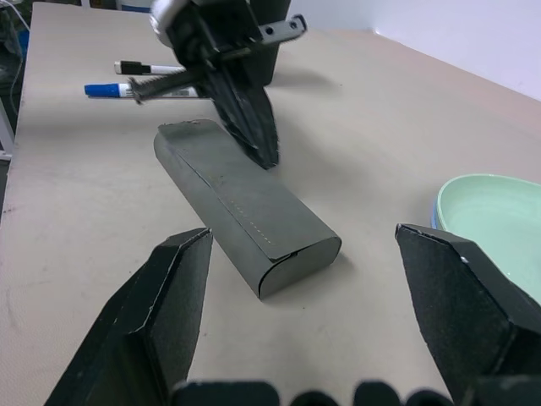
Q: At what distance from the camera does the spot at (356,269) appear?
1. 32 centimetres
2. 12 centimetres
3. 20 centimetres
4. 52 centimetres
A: 3
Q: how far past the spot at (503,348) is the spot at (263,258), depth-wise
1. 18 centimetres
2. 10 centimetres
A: 2
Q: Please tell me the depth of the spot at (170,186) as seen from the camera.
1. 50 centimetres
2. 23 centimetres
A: 2
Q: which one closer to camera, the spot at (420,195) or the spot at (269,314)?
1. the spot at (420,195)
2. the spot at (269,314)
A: 2
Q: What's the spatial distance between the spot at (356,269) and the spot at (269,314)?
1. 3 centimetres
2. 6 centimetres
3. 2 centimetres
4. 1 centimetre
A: 2
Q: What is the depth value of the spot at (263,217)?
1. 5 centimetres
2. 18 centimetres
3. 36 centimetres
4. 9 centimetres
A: 2
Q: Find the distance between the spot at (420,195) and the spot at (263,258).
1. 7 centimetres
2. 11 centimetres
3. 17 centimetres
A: 3
